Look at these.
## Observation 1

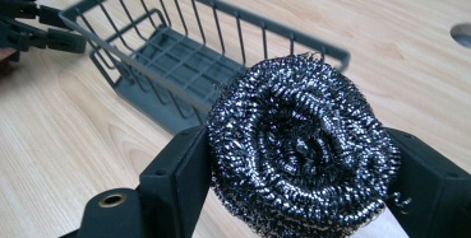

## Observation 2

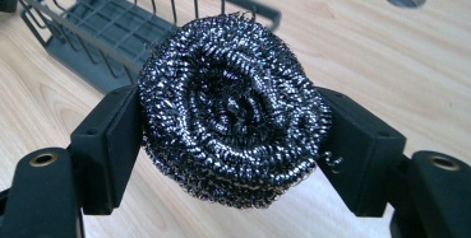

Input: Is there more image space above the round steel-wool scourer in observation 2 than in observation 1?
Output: no
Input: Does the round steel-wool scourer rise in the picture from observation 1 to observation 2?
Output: yes
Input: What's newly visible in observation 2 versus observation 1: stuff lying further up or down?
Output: down
